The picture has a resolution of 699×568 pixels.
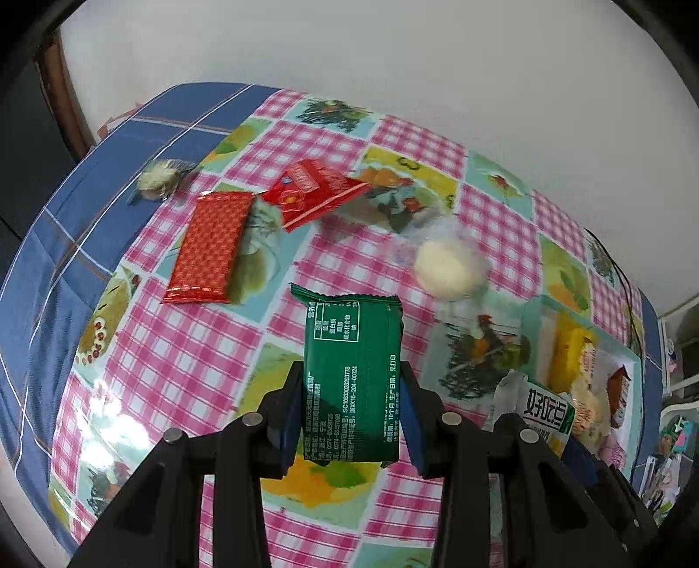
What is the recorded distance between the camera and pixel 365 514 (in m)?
0.149

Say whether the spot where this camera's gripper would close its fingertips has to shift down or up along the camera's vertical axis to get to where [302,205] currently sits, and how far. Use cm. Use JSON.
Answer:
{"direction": "up", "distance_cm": 10.6}

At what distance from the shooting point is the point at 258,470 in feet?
0.212

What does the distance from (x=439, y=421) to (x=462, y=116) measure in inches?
15.08

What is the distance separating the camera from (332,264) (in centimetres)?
22.1

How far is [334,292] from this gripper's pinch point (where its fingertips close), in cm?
9.2

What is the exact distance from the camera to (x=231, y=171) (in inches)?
9.53

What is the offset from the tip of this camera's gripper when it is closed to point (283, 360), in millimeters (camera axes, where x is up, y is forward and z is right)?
(-9, 55, -46)

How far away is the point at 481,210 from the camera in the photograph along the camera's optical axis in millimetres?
271

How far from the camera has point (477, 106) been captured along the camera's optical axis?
26.3 cm

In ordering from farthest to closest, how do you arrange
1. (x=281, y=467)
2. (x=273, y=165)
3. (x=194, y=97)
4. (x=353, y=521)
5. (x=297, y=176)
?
(x=194, y=97) → (x=273, y=165) → (x=297, y=176) → (x=353, y=521) → (x=281, y=467)

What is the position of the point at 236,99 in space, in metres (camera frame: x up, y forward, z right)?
(0.315, 0.306, -0.176)

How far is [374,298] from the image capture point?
11.6 centimetres

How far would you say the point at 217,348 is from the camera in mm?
180

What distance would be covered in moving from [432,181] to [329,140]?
13.1cm

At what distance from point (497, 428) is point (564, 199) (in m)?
0.411

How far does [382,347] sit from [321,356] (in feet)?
0.081

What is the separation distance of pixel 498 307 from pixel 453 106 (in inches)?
10.90

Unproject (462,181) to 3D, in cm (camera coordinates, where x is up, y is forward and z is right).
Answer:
(14.4, 28.3, 13.9)

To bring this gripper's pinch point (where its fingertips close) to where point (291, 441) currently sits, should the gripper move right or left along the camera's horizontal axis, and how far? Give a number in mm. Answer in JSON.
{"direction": "left", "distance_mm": 18}

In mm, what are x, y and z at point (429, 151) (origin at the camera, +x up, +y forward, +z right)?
(189, 293, 104)

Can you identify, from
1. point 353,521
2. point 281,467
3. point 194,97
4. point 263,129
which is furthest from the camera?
point 194,97

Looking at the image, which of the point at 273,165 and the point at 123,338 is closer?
the point at 123,338

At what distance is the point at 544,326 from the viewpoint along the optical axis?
0.755 ft

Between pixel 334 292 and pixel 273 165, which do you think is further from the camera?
pixel 273 165

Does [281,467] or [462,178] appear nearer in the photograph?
[281,467]

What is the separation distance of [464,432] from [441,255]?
0.147 meters
